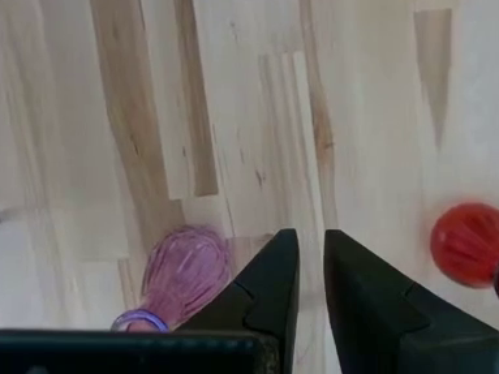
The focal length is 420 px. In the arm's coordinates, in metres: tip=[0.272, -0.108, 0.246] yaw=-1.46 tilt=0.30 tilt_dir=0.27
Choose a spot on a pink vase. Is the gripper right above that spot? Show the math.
Pink vase: pixel (181, 279)
Where the gripper would land: (303, 181)
Offset right in the image ≈ -0.106 m
Offset up in the image ≈ -0.084 m
Image right, in the arm's axes = (cos(yaw), sin(yaw)) = (cos(-1.46), sin(-1.46)) = (0.111, -0.994)
Image up, in the arm's axes = (-sin(yaw), cos(yaw)) = (0.994, 0.111)
Move = offset right · image right + offset up · image up = -0.106 · (0.111, -0.994) + (-0.084) · (0.994, 0.111) = (-0.095, 0.096) m
New position = tip + move = (0.272, -0.108) + (-0.095, 0.096) = (0.177, -0.012) m
Length of the move = √((-0.095)² + 0.096²) = 0.135 m
Lined up (within 0.02 m)? 0.135 ≥ 0.02, so no
